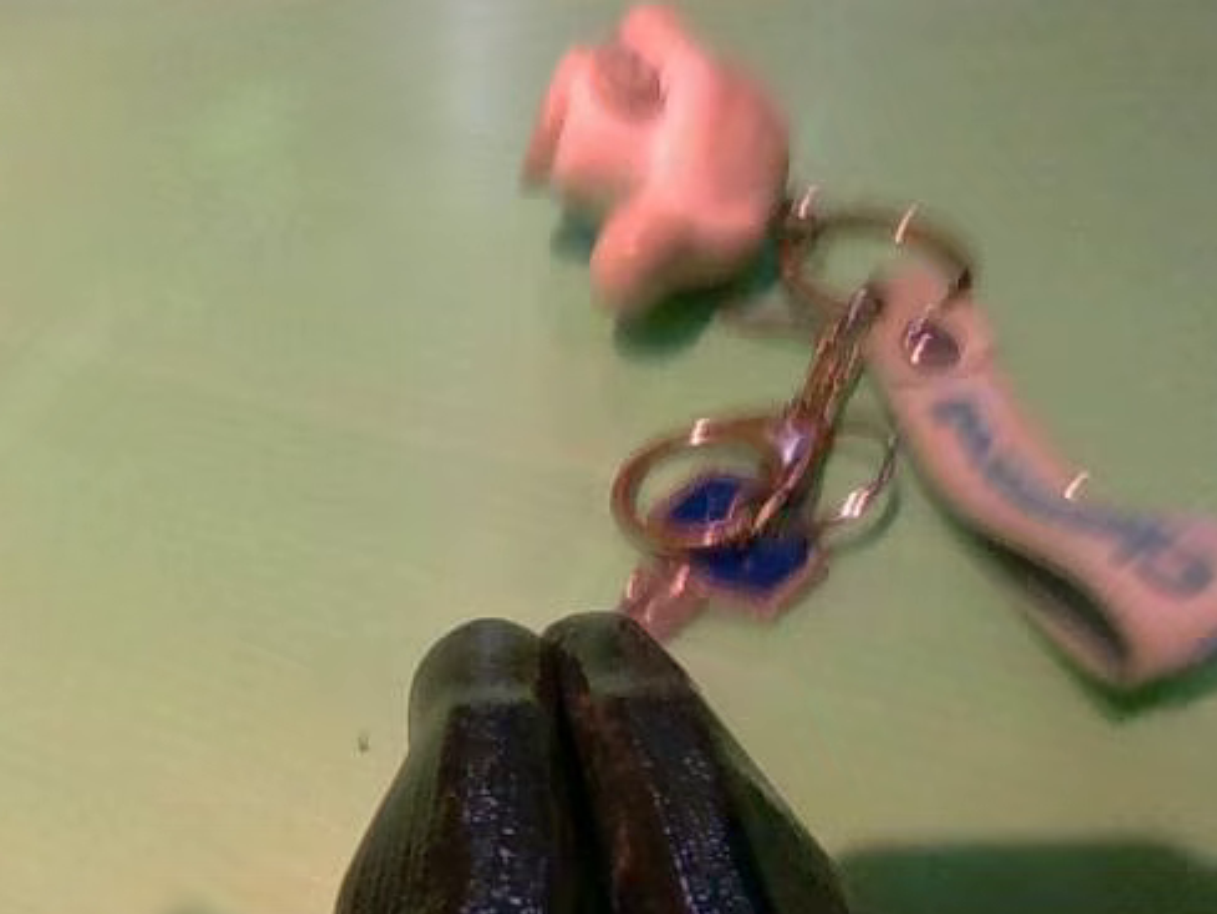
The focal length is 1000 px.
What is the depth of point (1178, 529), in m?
0.109
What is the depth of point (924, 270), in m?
0.146
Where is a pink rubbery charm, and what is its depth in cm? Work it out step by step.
Location: (660, 143)
Edges: (593, 48), (732, 275)
Size in pixels = √((732 - 593)² + (275 - 48)²) = 266 px
Real size ≈ 3.9 cm
Distance from the camera = focal length · real size / size in pixels = 1000 · 3.9 / 266 = 14.7 cm
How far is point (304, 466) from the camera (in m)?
0.142
